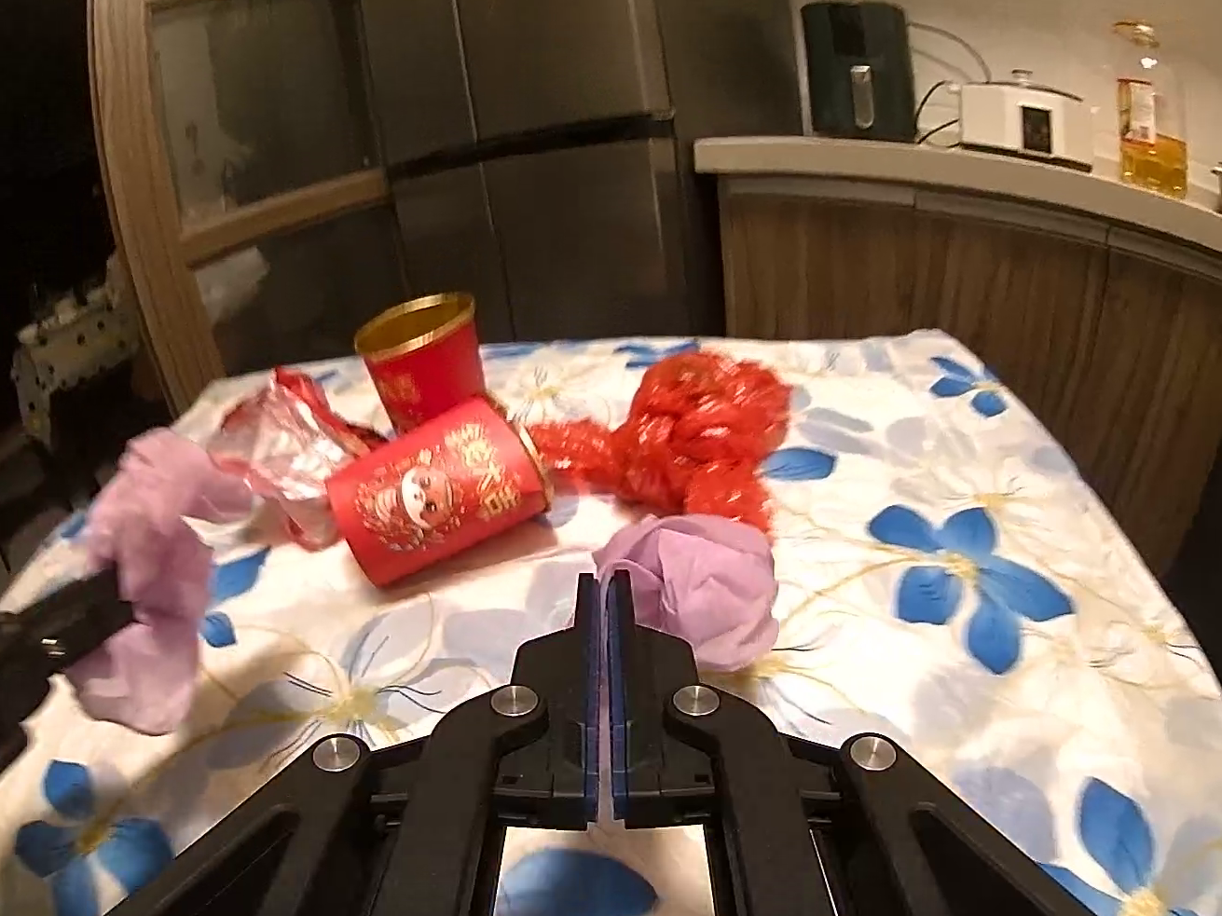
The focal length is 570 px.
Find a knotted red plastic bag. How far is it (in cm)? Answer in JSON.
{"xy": [693, 440], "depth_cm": 22.4}
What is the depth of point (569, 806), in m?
0.066
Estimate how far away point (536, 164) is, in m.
0.856
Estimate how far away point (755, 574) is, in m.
0.136
